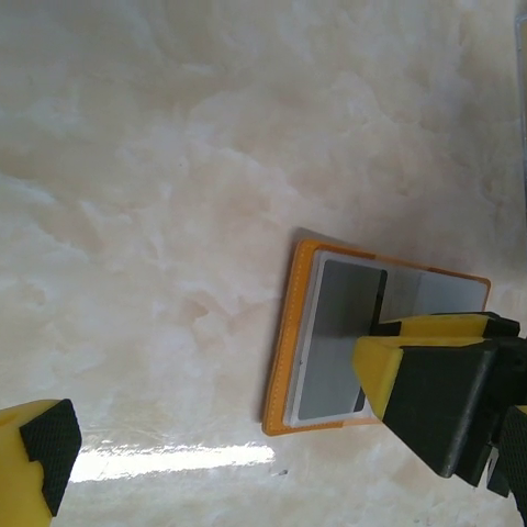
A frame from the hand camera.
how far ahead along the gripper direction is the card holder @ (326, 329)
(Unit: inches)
Approx. 5.0 inches.

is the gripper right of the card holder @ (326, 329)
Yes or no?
No.

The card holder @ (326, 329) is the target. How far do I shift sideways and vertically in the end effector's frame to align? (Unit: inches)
Right 0.8 inches, down 2.4 inches.

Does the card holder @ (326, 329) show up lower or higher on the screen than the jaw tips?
Higher.

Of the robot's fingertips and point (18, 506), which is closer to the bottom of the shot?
Point (18, 506).

